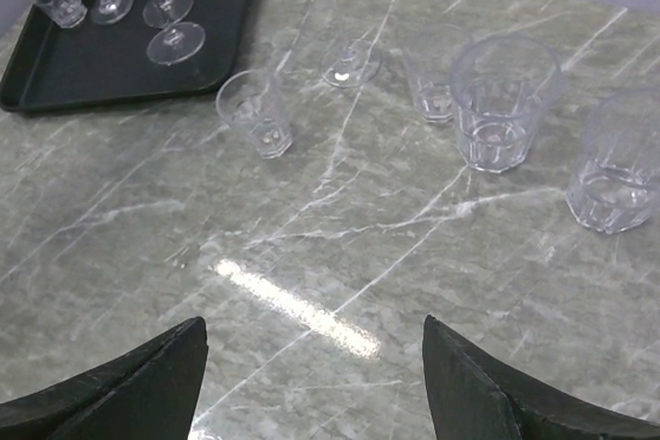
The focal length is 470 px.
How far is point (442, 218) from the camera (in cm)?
43.0
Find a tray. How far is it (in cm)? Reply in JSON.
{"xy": [89, 64], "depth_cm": 62.4}
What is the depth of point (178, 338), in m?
0.123
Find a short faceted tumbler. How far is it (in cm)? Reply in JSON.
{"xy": [506, 78], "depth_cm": 46.5}
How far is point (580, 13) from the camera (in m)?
0.475
